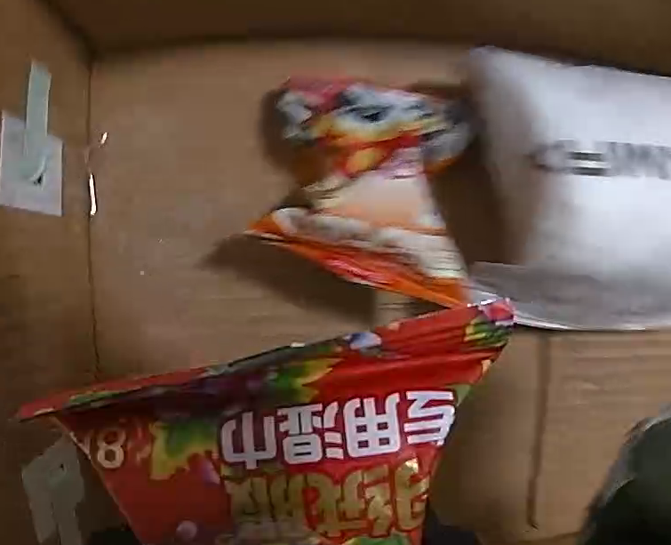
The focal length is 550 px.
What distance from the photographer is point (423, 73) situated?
22.3cm

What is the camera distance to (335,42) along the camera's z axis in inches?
8.63

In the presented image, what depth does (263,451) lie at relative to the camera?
80mm

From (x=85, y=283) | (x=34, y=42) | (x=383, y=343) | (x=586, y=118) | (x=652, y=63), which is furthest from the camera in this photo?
(x=652, y=63)

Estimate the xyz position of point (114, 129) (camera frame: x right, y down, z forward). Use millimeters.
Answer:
(-92, -63, 212)

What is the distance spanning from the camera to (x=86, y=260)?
8.13 inches

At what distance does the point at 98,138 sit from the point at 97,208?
0.03 metres

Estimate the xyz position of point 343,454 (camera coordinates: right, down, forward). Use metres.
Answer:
(0.002, 0.028, 0.081)

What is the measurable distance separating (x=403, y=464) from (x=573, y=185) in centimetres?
13.3

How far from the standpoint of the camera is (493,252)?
0.747 ft

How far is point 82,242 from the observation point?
20.3 centimetres

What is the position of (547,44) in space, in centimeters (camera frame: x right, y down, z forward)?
(9.7, -10.5, 22.1)

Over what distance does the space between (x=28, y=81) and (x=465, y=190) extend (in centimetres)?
17.3

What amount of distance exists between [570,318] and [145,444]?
17.4 cm

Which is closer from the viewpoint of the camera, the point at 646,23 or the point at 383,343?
the point at 383,343

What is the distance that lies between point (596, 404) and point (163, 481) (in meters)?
0.23

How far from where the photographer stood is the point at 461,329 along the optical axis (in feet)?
0.26

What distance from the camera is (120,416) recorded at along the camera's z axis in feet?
0.26

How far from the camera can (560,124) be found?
176 millimetres

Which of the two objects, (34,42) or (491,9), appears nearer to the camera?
(34,42)

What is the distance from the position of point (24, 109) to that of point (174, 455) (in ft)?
0.44

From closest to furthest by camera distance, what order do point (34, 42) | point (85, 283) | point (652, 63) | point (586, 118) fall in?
point (34, 42), point (586, 118), point (85, 283), point (652, 63)

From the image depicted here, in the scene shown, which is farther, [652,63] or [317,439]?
[652,63]
